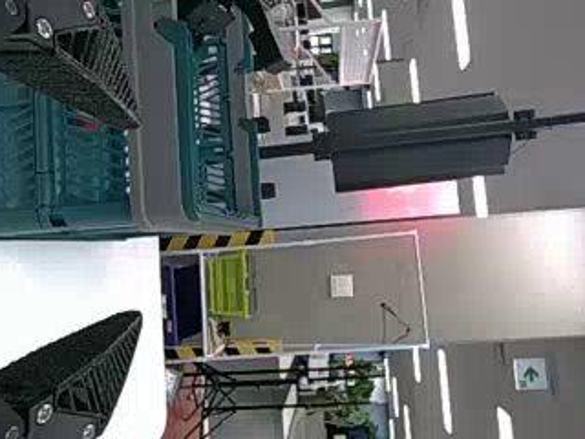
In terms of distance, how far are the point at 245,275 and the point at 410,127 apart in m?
1.101

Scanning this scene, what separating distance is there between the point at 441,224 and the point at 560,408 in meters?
1.754

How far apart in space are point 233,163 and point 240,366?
112.77 inches

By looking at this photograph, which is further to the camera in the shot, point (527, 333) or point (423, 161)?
point (527, 333)

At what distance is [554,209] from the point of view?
2206 mm

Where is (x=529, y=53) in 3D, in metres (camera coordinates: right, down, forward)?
(1.816, -1.270, 3.005)

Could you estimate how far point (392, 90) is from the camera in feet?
21.574

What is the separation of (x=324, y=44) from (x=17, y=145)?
15.744 ft

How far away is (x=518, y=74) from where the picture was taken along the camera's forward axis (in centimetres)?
316.9

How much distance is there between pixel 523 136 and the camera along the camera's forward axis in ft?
4.997

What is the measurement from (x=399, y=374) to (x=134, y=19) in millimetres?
5268

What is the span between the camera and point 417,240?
216.1 centimetres

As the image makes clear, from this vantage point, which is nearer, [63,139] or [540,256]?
[63,139]

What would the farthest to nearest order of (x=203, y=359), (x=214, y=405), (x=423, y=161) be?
(x=214, y=405)
(x=203, y=359)
(x=423, y=161)

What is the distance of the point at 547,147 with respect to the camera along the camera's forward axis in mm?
2825

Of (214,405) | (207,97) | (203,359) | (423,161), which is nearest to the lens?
(207,97)

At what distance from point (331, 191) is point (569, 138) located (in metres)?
1.641

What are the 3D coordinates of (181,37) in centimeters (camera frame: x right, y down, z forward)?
(-9.6, -15.8, 34.3)

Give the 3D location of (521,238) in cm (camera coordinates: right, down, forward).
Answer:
(128.9, 10.8, 221.2)

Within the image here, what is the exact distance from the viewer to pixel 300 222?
240.2 cm

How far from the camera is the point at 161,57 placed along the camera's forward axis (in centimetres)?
34.1

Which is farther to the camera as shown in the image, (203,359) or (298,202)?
(298,202)

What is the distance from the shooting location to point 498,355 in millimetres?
3564
